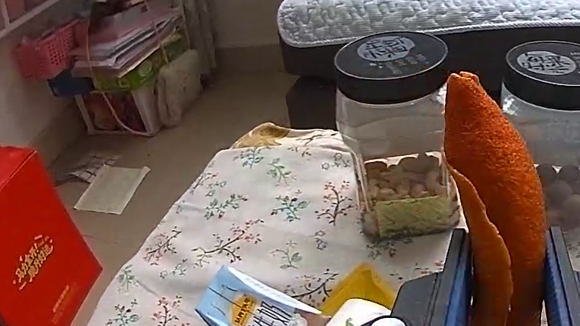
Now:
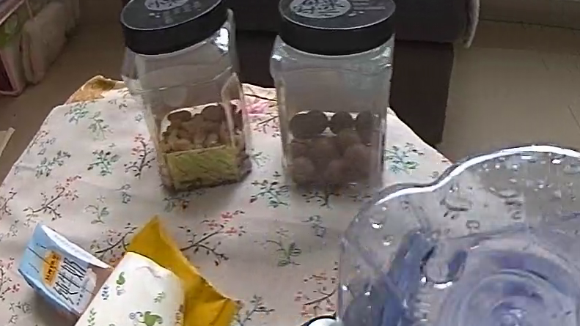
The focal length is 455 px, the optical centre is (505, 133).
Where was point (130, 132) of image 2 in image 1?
[318, 180]
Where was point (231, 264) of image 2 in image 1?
hidden
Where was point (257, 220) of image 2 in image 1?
hidden
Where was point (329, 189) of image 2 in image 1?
hidden
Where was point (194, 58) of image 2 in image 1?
[423, 109]
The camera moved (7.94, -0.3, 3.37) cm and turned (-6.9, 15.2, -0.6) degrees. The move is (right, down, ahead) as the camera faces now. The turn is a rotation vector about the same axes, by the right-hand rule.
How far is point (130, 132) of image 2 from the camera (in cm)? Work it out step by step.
Same point in image 1: (318, 180)
Lens distortion: too large to triangulate
Depth by eye ~ 35.0 cm
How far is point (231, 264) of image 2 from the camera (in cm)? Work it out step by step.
Same point in image 1: hidden, so can't triangulate
Depth by eye ~ 29.4 cm
